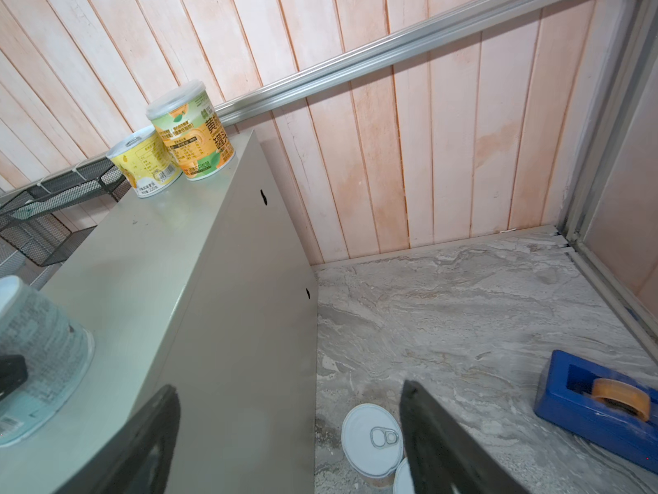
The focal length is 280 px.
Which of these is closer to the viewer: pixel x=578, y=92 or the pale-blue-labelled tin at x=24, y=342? the pale-blue-labelled tin at x=24, y=342
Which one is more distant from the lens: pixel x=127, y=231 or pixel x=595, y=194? pixel x=595, y=194
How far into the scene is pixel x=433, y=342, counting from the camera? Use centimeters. 49.3 centimetres
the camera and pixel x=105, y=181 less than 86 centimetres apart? yes
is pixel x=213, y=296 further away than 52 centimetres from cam no
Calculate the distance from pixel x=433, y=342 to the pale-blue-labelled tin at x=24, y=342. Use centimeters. 50.6 centimetres
